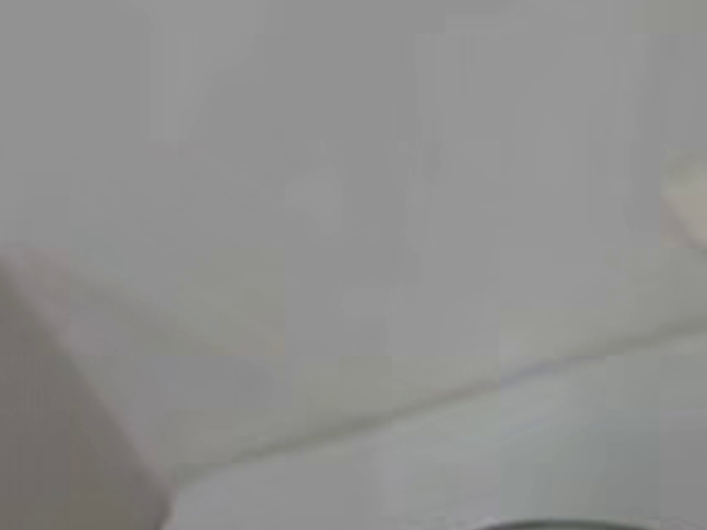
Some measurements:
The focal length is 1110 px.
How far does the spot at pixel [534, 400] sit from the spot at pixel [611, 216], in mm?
about 129 mm
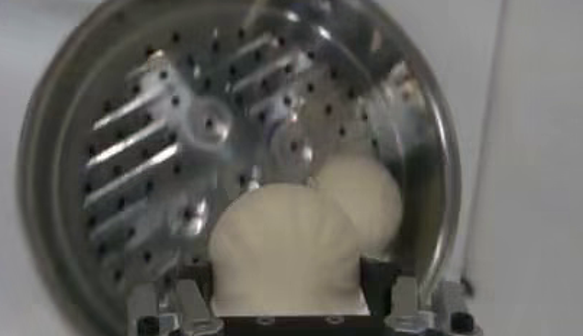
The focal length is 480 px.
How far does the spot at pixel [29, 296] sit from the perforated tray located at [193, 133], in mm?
about 257 mm
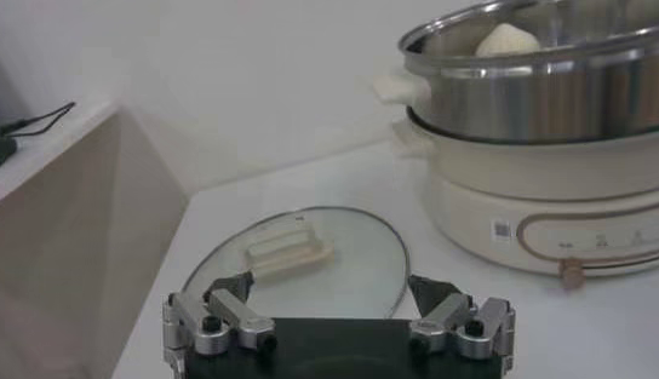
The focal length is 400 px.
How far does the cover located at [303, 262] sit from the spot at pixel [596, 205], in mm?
about 284 mm
